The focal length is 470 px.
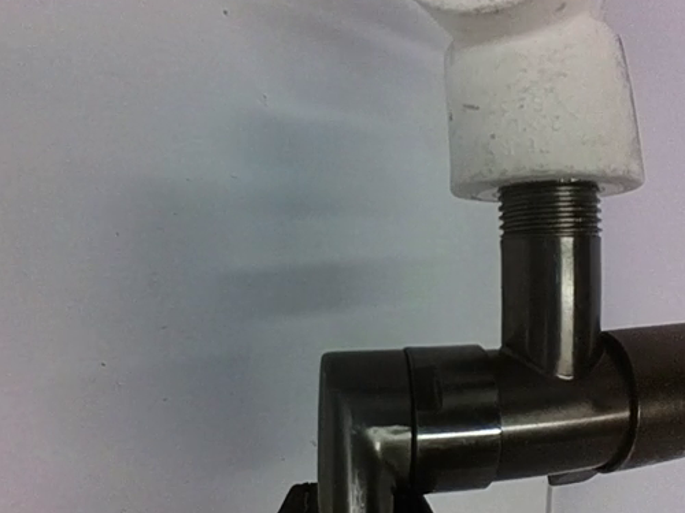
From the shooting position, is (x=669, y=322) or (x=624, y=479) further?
(x=624, y=479)

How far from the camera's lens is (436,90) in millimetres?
398

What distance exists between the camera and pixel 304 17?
30.9cm

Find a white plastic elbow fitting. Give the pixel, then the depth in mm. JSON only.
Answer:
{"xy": [533, 88], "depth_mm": 71}

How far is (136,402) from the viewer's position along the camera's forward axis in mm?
215

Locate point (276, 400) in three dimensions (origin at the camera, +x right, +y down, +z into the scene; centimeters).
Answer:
(-3.9, 8.4, 26.7)

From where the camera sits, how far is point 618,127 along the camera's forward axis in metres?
0.067

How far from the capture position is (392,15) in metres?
0.372

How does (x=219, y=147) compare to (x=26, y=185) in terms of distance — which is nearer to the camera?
(x=26, y=185)

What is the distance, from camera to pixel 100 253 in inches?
8.35

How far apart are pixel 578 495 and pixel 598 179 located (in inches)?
23.49

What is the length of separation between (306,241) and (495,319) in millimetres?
219

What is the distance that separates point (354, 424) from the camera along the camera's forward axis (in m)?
0.071

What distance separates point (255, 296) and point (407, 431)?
20.5 centimetres

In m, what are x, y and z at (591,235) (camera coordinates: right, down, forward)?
(0.044, -0.004, 0.076)

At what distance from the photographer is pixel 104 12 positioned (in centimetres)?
21.7

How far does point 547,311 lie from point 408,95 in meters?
0.330

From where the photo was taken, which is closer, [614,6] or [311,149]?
[311,149]

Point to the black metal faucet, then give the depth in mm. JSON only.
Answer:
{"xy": [540, 402], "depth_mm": 72}
